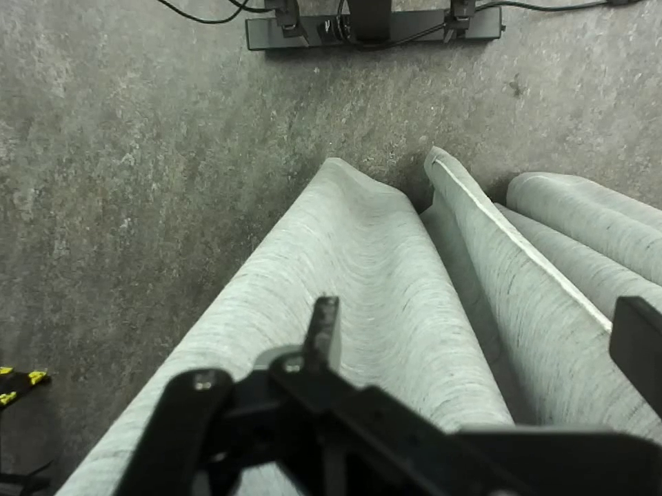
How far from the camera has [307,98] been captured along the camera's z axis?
135.9 cm

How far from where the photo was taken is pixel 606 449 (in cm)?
8.8

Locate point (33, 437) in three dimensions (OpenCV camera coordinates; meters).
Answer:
(-0.914, 0.586, 1.655)

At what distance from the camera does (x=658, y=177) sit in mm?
1293

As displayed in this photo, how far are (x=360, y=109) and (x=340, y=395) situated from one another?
1.31 metres

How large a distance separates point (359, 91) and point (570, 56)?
55.3cm

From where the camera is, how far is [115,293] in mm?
1530

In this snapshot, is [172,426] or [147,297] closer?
[172,426]

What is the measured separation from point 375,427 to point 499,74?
1.36m

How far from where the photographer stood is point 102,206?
4.881 ft

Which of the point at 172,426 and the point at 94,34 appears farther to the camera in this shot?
the point at 94,34

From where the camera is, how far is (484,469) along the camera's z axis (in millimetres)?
74

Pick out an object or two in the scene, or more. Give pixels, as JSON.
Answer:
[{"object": "curtain", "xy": [374, 269]}]

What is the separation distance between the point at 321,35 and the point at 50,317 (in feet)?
3.70

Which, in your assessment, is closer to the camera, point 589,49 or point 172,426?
point 172,426

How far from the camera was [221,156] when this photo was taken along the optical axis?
1.42 metres

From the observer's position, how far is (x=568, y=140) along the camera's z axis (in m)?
1.30

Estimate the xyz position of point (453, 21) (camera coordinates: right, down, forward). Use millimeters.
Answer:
(295, -546, 1199)
